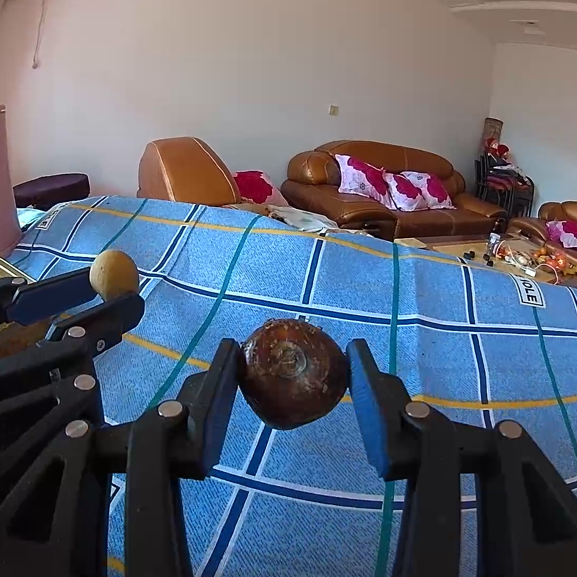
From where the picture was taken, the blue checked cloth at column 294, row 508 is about 134 millimetres away.
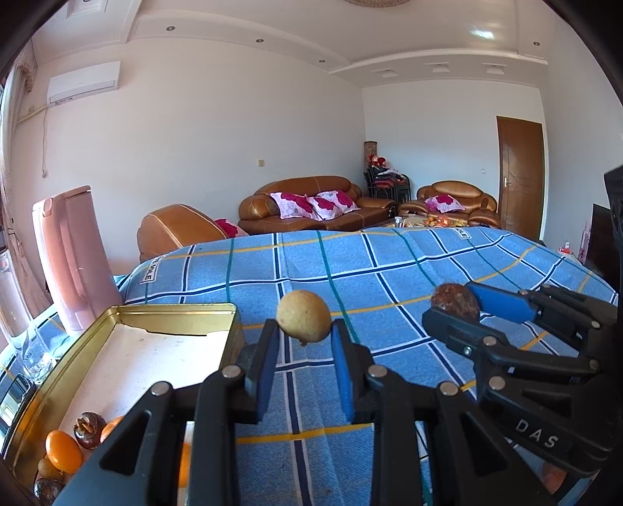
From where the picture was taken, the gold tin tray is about 245 millimetres away.
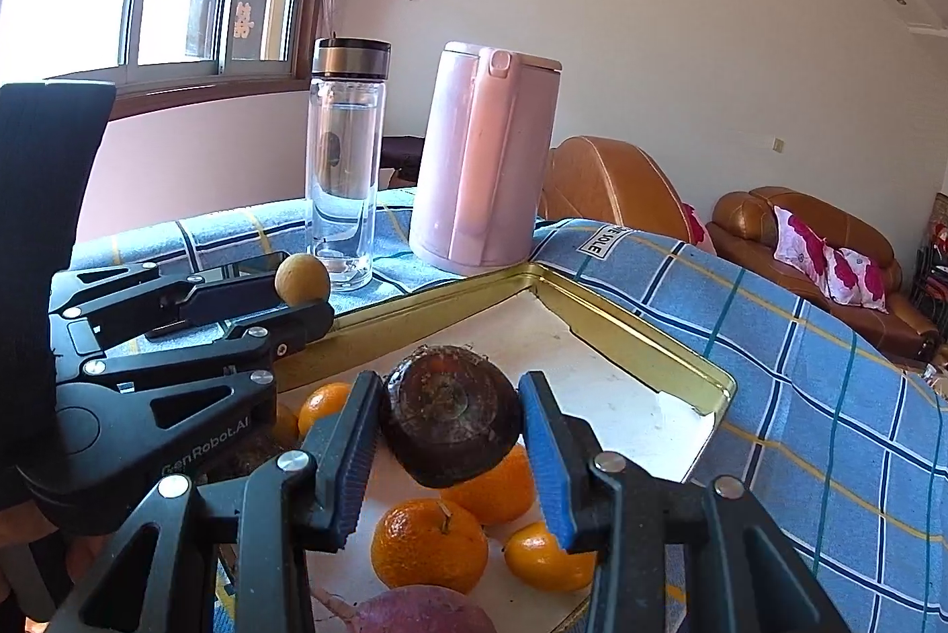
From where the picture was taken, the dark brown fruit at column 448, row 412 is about 107 millimetres away.
